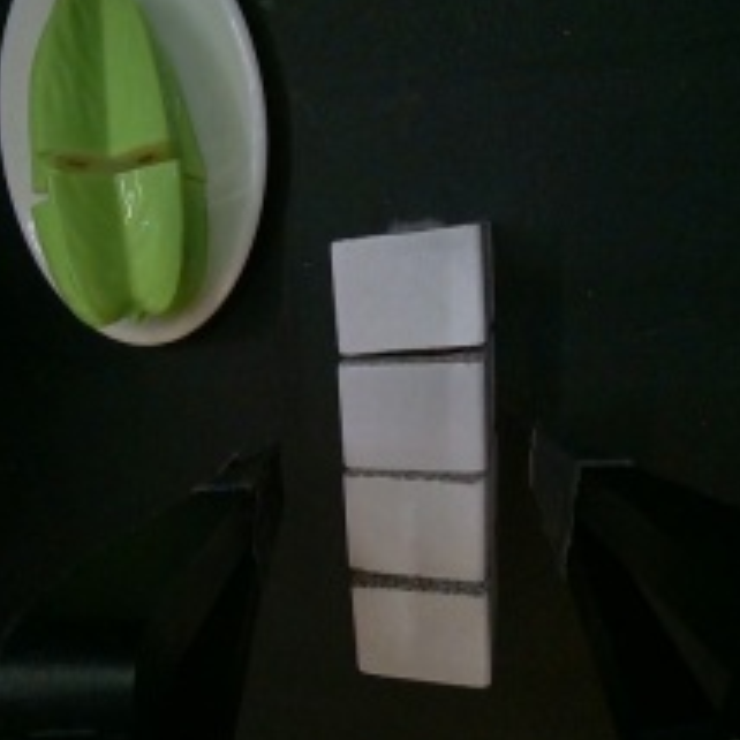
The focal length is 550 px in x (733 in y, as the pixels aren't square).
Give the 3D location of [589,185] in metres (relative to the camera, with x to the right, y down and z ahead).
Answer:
(0.059, -0.037, 0.146)

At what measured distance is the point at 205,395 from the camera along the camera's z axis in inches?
7.65

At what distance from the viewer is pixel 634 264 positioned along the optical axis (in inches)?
5.70

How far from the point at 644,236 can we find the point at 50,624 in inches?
5.75

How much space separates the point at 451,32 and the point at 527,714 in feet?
0.511

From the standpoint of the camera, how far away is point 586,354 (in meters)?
0.151

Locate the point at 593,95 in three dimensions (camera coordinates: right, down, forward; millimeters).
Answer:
(58, -54, 142)

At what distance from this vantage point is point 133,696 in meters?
0.069

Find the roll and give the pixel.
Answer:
(420,337)

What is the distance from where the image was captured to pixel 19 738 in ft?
0.227

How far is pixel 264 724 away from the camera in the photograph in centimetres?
20.9

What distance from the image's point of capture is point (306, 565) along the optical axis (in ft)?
0.627

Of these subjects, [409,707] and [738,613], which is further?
[409,707]

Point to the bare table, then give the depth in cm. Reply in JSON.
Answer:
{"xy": [682, 198], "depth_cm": 13.9}

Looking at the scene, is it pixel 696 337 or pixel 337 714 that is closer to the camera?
pixel 696 337

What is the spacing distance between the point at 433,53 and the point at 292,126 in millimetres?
46

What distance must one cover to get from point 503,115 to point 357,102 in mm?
43

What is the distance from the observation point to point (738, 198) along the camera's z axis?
13.4 cm

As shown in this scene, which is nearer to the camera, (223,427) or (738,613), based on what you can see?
(738,613)
